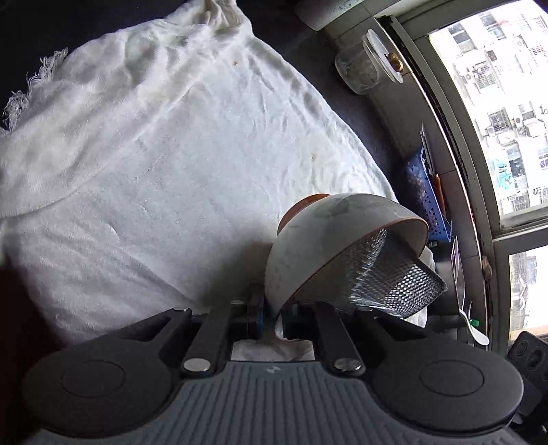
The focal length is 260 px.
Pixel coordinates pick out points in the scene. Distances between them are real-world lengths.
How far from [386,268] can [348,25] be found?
0.455 metres

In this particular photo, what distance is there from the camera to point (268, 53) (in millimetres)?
229

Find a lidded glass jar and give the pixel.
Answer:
(370, 68)

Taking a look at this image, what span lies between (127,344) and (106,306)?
6.0 centimetres

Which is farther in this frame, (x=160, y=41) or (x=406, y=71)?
(x=406, y=71)

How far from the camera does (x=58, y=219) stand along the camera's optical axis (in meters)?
0.095

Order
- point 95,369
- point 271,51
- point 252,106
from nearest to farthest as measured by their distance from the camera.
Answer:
1. point 95,369
2. point 252,106
3. point 271,51

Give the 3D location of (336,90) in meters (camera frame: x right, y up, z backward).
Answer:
(0.094, 0.200, -0.328)

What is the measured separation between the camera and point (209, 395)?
49 mm

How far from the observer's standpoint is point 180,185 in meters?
0.147

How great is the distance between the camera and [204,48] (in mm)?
167

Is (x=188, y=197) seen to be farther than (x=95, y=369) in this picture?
Yes

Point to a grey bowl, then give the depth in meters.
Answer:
(328, 239), 0.108 meters

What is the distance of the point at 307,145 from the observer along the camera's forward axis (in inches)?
9.44

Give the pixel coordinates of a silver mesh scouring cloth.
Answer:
(387, 277)

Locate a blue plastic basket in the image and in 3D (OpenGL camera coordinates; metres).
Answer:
(425, 195), at (0.248, 0.053, -0.361)

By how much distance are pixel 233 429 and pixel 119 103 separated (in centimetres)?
16.3

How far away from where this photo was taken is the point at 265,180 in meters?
0.194

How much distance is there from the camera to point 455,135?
395 mm

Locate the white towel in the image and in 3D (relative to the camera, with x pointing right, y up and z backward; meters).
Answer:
(154, 164), at (-0.070, 0.037, -0.137)

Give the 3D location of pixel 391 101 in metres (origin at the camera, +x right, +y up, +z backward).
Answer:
(0.223, 0.236, -0.401)

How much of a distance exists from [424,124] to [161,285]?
1.582 feet
